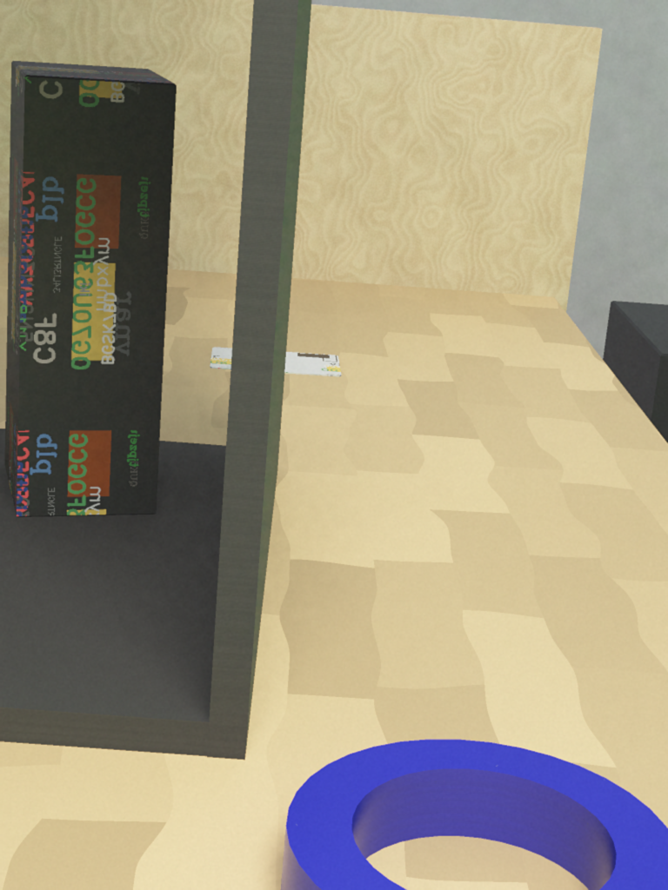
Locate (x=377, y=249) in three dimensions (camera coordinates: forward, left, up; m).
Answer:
(1.302, -0.036, 0.165)

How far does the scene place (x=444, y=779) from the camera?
48.0cm

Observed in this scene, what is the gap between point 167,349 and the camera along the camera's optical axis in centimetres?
104.2

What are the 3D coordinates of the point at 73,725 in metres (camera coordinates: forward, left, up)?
(0.519, 0.088, -0.094)

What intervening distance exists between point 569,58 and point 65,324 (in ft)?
2.359

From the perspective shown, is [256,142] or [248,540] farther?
[248,540]

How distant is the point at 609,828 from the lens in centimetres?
45.3

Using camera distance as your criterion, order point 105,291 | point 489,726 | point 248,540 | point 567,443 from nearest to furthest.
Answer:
point 248,540 → point 489,726 → point 105,291 → point 567,443

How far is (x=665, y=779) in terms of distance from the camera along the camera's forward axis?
20.98 inches

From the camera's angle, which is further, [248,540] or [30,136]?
[30,136]

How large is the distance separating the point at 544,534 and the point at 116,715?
29.9 cm

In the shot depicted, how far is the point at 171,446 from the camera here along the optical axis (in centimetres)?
80.0

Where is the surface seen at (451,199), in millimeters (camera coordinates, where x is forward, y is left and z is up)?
(1290, -98, 205)

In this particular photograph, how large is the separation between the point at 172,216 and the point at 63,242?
64.5 centimetres

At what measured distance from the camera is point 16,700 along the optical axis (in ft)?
1.715

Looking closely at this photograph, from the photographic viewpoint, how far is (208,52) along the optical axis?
49.17 inches

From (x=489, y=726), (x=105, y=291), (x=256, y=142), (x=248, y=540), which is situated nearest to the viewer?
(x=256, y=142)

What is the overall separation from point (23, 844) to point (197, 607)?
6.27 inches

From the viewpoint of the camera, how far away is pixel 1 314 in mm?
1101

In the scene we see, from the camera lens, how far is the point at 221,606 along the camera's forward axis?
505mm

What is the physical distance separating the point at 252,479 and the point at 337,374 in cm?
52.5

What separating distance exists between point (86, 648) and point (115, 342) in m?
0.161
